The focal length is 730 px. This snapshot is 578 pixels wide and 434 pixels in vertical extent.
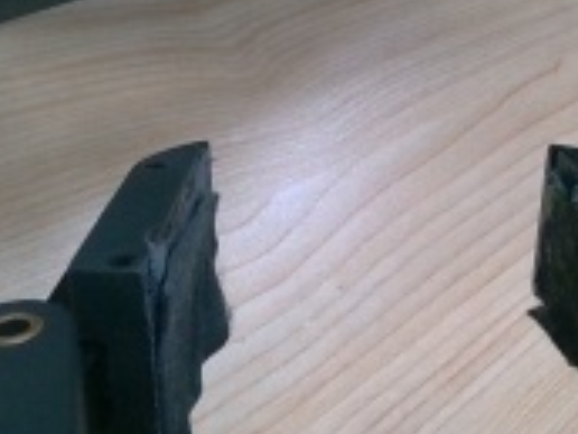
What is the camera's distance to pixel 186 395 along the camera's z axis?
0.293 ft

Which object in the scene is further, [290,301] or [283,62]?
[283,62]

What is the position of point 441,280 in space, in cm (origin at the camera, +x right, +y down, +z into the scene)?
(4.7, 2.0, 22.5)

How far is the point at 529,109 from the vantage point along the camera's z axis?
275mm

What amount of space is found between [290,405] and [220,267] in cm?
4.0

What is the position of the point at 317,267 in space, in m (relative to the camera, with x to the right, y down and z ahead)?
(0.008, 0.014, 0.208)

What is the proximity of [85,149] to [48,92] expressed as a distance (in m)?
0.019

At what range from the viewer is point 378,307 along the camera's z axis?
211 mm

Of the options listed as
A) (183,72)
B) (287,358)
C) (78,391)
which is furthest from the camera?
(183,72)

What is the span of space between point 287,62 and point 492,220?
8.6 centimetres

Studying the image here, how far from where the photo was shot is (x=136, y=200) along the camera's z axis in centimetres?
8.8

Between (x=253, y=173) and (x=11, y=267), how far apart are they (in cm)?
7.1

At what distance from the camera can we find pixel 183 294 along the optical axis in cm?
8.6

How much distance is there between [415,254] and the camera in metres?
0.224

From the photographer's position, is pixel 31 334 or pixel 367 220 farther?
pixel 367 220

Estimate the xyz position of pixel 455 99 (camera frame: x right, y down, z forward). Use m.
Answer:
(0.060, -0.042, 0.259)

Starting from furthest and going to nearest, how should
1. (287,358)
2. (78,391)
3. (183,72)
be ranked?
(183,72) → (287,358) → (78,391)

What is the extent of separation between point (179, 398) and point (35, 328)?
0.83 inches

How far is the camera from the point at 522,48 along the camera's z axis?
288 mm

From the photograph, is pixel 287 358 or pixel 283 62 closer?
pixel 287 358

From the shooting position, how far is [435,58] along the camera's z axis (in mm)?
263

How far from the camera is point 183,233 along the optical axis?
0.088 m

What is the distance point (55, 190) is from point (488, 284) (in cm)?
13.5
